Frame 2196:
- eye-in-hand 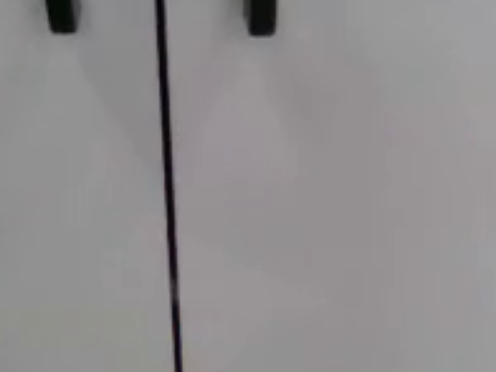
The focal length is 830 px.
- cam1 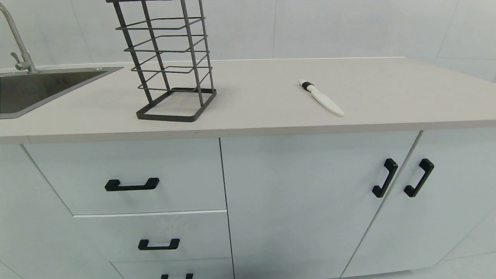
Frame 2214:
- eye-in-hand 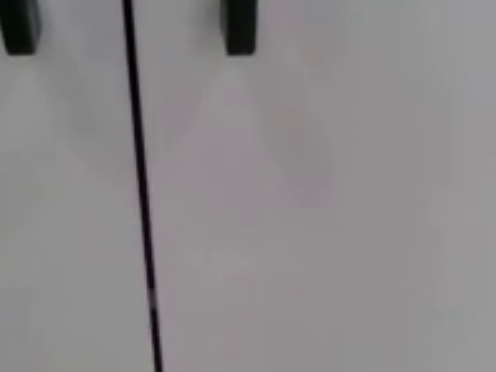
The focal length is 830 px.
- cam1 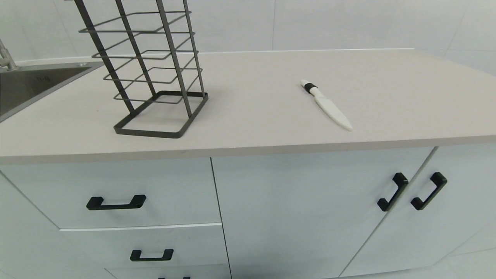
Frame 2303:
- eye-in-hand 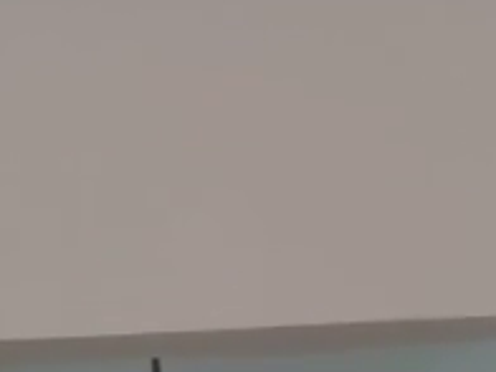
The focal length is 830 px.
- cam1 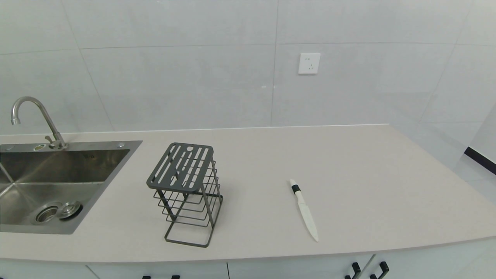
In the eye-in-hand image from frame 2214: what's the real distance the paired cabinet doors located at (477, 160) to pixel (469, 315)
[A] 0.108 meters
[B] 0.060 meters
A

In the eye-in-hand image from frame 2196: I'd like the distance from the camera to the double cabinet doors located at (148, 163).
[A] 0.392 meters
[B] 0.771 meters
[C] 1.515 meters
A

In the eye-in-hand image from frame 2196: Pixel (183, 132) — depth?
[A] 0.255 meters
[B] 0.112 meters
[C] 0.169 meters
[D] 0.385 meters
D

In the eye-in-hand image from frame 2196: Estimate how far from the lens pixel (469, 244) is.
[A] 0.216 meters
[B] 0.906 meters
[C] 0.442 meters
C

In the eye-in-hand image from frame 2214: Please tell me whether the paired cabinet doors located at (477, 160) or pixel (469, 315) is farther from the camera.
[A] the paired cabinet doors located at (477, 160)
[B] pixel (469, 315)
B

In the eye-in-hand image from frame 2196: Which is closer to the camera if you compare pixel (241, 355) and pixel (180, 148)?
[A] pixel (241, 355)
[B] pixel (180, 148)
B

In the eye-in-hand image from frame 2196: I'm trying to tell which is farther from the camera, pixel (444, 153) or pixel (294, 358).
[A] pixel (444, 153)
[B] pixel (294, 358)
B

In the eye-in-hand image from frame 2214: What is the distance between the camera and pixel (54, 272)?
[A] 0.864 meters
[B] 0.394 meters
B

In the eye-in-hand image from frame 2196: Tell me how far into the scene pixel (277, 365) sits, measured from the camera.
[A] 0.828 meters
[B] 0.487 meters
B

